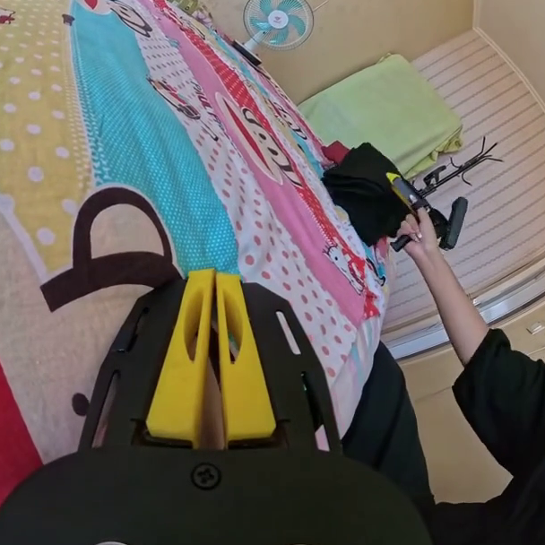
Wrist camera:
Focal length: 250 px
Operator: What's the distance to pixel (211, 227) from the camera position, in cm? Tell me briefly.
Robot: Pixel (211, 227) lies at roughly 17.1 cm from the camera.
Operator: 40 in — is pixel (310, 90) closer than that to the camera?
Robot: No
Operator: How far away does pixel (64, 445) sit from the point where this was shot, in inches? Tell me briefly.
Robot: From where the picture was taken, pixel (64, 445) is about 2.1 in away.
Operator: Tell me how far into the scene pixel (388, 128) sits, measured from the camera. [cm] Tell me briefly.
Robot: Relative to the camera, pixel (388, 128) sits at a depth of 188.7 cm.
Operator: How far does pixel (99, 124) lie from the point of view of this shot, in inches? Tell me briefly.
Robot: In camera coordinates, pixel (99, 124) has a depth of 4.6 in.
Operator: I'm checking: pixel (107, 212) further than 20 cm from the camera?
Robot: No
